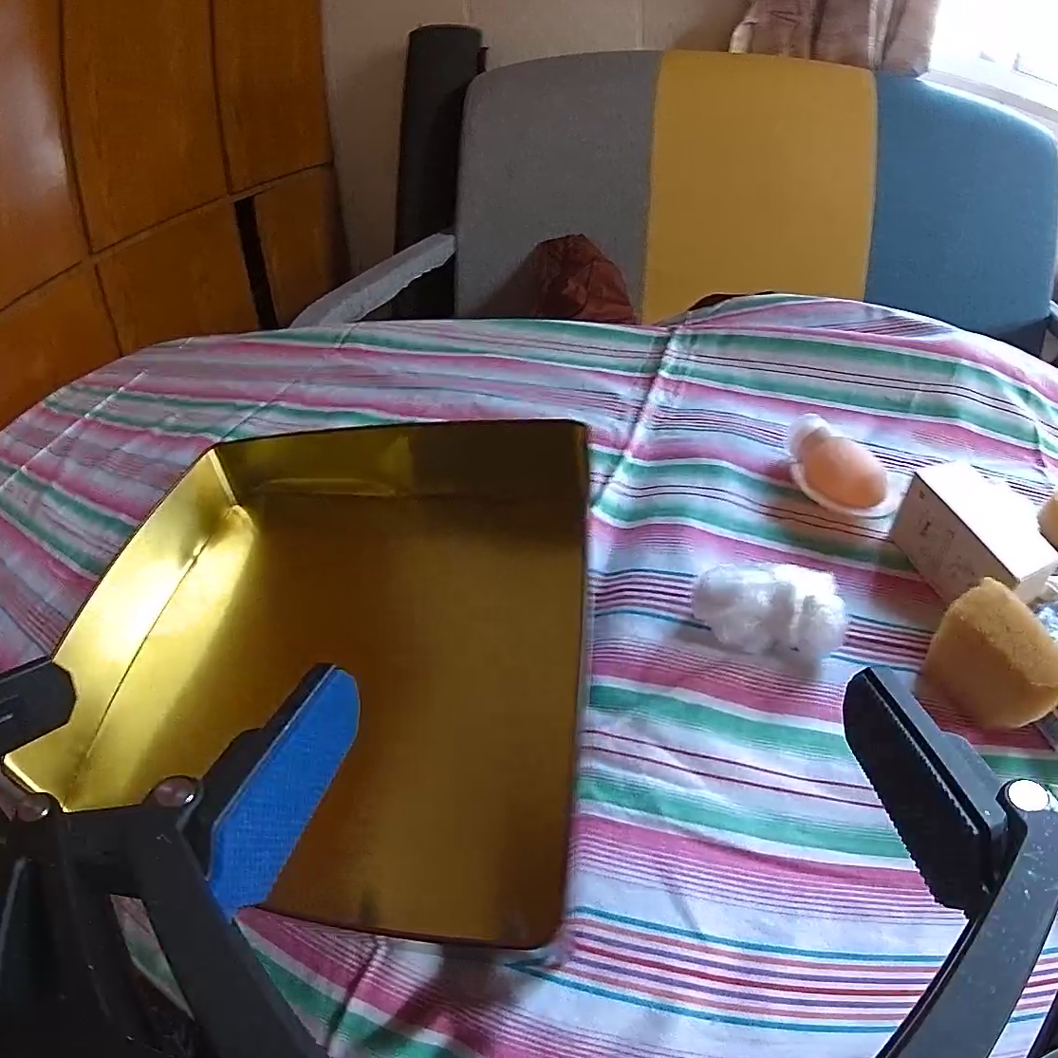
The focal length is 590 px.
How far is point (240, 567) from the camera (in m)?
0.323
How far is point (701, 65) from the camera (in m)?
0.795
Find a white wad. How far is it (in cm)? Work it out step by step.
Position in the image: (770, 612)
Edge pixels: (755, 655), (782, 564)
Size in the image = √((782 - 755)² + (655 - 564)²) = 95 px
True size ≈ 4.6 cm
Depth = focal length · true size / size in the image = 590 · 4.6 / 95 = 28.6 cm
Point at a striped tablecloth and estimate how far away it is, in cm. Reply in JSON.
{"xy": [747, 827], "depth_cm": 20.1}
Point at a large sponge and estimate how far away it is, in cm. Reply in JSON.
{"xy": [997, 654], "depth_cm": 20.8}
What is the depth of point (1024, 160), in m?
0.692
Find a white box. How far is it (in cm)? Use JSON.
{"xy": [967, 534], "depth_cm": 27.6}
